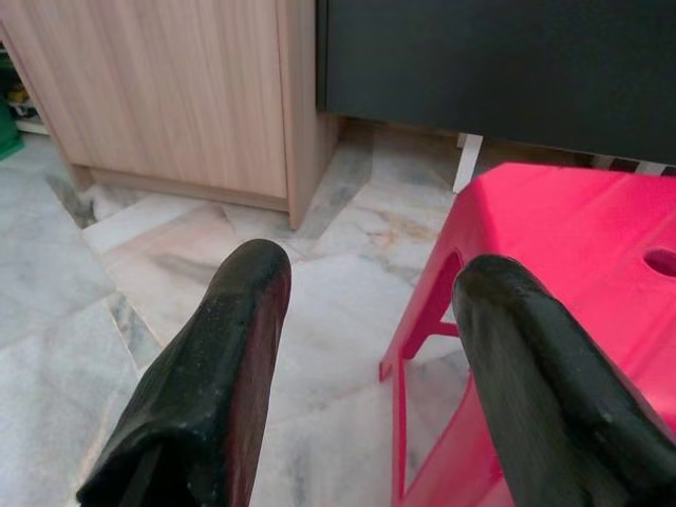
Operator: Which one is farther, camera-wise: point [281, 204] or point [52, 456]?
Robot: Point [281, 204].
Operator: From the camera, how far is point [426, 208]? Roughly is fine. Write numbers in words.
Robot: One hundred five centimetres.
Operator: Give me the range from the camera to point [571, 293]. Roughly is fine. Write numbers in words.
Robot: Twenty-eight centimetres.
Operator: camera to point [18, 208] distance pls
Roughly is fine. Write numbers in words.
Robot: Ninety-nine centimetres.
Operator: 50 centimetres — is point [173, 193] closer than that to the camera?
Robot: Nope.
Operator: what depth is point [444, 90] at
Roughly is fine. Write numbers in words.
Robot: Eighty-five centimetres.
